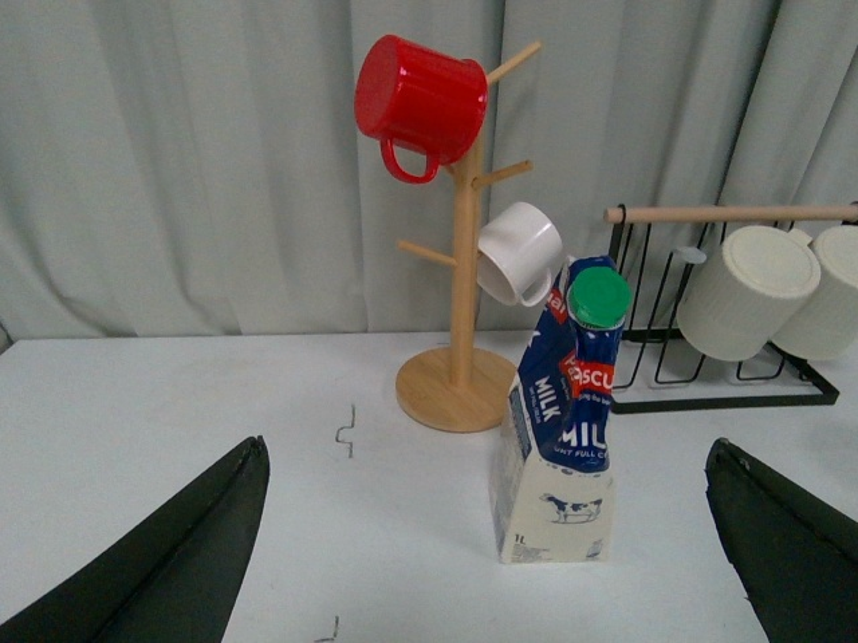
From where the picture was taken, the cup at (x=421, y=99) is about 13.1 inches away.
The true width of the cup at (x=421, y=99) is 3.4 inches.
